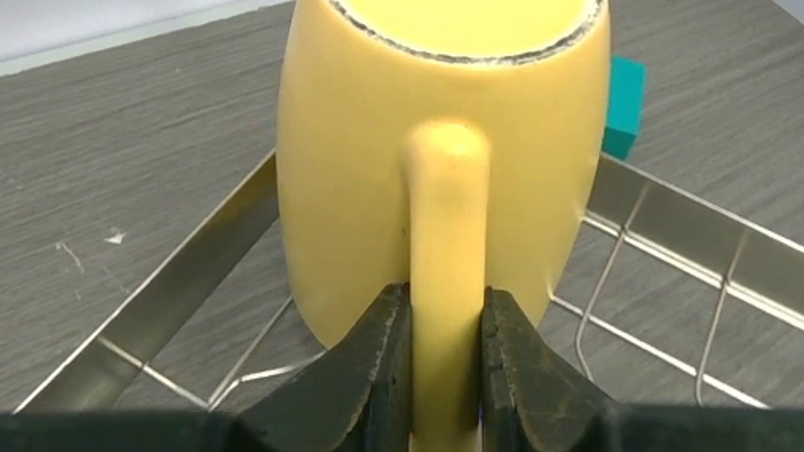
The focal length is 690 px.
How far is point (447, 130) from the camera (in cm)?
12.4
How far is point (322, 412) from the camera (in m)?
0.08
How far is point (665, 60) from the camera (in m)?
0.38
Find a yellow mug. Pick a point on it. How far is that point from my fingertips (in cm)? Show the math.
Where the fingertips would meet: pixel (443, 305), depth ≈ 14.9 cm
Yellow mug: pixel (447, 66), depth ≈ 11.8 cm
Forward = object depth − fingertip depth = 11.8 − 14.9 = -3.1 cm
Right of the fingertips ≈ 0.1 cm
Down from the fingertips ≈ -4.4 cm
Distance = √(forward² + right² + down²) = √((-3.1)² + 0.1² + (-4.4)²) = 5.4 cm
